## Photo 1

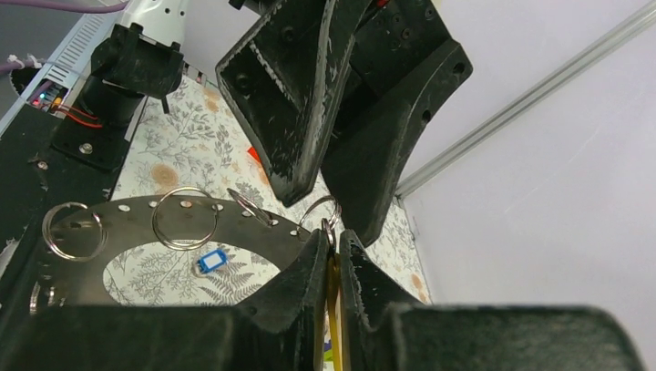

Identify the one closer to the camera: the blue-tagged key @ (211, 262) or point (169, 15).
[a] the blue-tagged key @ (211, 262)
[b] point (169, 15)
[b]

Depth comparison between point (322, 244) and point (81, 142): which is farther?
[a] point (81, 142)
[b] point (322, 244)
[a]

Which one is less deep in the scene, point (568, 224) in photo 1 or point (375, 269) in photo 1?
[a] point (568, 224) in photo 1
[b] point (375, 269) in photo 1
[b]

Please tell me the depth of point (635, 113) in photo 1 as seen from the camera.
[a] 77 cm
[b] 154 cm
[a]

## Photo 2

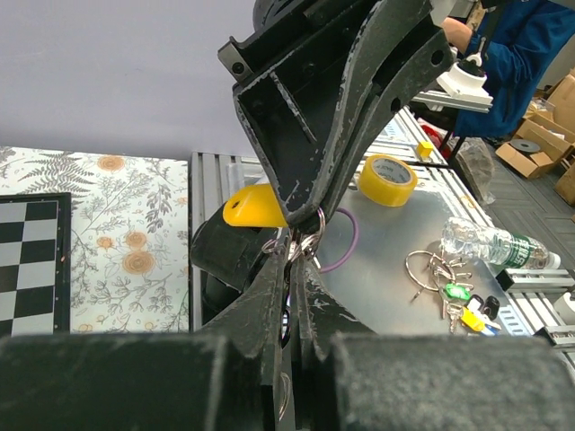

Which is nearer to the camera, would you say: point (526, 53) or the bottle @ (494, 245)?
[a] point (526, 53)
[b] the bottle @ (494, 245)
[b]

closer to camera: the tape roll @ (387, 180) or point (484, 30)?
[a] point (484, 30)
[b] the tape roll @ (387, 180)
[b]

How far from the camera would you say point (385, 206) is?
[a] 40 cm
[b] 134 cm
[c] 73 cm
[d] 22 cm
[c]

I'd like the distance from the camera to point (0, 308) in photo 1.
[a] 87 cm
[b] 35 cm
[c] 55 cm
[b]

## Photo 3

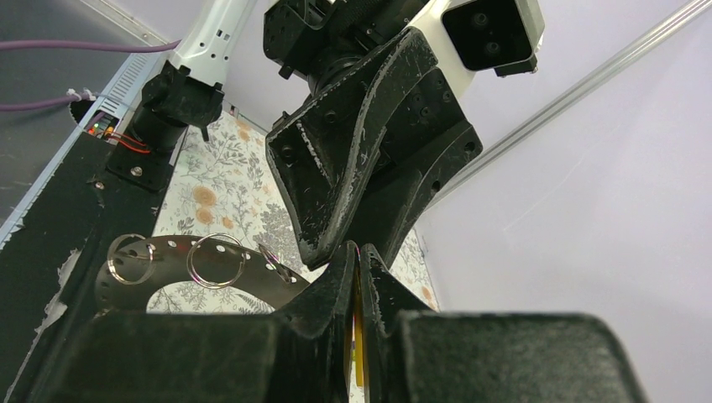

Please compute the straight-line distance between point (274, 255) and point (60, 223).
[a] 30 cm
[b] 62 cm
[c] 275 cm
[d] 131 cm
[a]

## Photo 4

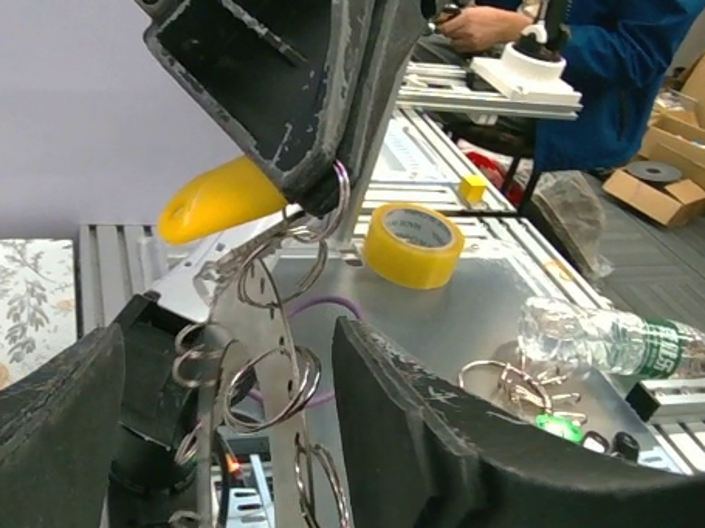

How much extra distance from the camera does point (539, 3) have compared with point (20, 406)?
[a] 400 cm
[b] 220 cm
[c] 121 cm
[c]

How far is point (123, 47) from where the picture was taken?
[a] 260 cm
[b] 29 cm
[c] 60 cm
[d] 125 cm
[c]

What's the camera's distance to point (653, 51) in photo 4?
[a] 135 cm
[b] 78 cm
[a]

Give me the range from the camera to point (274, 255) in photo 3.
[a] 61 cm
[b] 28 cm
[a]

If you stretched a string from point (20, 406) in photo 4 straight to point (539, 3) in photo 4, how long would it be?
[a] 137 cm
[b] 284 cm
[a]

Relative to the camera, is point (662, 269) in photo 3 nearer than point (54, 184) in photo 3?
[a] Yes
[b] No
[b]

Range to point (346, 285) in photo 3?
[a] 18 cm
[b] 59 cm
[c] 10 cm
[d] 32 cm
[c]

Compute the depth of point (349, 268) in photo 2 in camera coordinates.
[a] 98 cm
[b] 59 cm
[b]

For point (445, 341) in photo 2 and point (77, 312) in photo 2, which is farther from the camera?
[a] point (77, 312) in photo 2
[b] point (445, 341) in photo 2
[a]

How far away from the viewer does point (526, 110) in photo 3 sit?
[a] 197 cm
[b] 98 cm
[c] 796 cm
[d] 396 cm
[b]

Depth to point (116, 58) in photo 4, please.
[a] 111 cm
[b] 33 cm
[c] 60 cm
[c]

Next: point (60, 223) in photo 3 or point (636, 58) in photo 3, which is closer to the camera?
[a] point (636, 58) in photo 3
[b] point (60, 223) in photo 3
[b]

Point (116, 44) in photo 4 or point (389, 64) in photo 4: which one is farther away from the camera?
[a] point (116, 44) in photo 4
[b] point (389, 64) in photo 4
[a]

